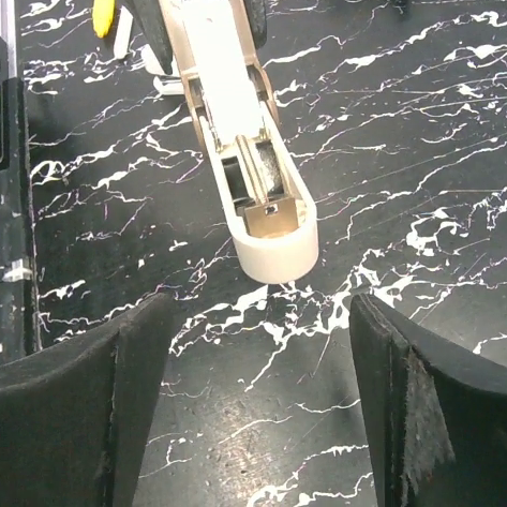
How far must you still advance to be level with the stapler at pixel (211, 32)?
~2.4 inches
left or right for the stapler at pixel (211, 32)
left
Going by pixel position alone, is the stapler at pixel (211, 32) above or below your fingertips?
above
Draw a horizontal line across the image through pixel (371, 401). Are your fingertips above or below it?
above
